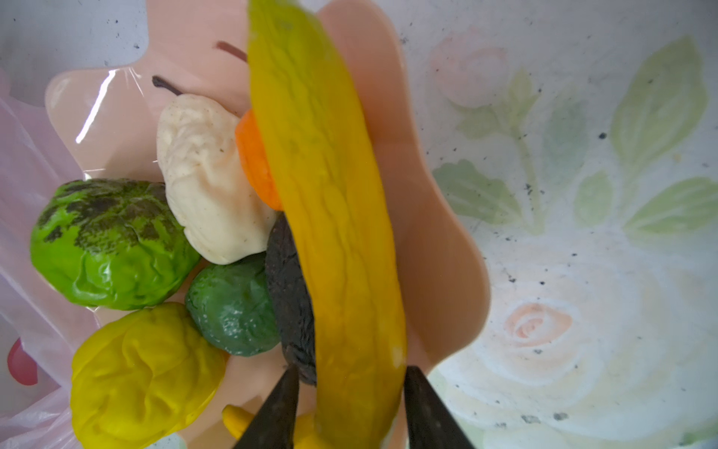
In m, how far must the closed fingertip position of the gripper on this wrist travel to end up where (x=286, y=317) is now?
0.04

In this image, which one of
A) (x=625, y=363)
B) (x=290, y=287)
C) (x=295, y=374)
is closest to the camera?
(x=295, y=374)

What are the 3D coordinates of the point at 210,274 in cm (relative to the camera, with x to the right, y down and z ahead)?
(-7.8, 1.8, 13.9)

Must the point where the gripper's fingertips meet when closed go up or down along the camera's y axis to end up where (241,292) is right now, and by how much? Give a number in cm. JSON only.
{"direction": "up", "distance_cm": 2.4}

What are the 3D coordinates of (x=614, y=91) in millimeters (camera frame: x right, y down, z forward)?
(126, -66, 121)

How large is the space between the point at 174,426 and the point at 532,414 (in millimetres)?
199

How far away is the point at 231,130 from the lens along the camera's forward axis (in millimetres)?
124

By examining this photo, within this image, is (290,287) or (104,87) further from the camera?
(104,87)

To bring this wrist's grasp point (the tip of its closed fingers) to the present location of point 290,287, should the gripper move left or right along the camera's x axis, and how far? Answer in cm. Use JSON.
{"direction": "left", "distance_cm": 2.6}

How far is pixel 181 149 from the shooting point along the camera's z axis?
11.7 centimetres

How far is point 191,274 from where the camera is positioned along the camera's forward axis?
0.15m

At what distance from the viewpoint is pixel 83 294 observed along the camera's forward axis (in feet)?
0.39

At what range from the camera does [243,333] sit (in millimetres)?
132

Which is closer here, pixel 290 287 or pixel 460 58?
pixel 290 287

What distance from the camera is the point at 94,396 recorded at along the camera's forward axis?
0.12m

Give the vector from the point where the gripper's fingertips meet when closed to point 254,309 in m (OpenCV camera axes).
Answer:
(-0.050, -0.016, 0.037)

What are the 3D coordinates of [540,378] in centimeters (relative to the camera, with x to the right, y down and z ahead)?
(10.7, 7.4, 14.2)

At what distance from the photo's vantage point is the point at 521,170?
135mm

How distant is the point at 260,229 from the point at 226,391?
0.11 meters

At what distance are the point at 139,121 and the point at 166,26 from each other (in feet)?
0.18

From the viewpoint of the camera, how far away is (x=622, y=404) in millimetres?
132

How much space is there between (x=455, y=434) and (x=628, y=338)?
13.4 centimetres

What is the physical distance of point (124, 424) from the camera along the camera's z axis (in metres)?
0.12

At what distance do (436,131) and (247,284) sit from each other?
13.2 centimetres

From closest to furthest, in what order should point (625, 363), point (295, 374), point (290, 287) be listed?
point (295, 374)
point (290, 287)
point (625, 363)

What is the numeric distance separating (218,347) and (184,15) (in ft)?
0.52
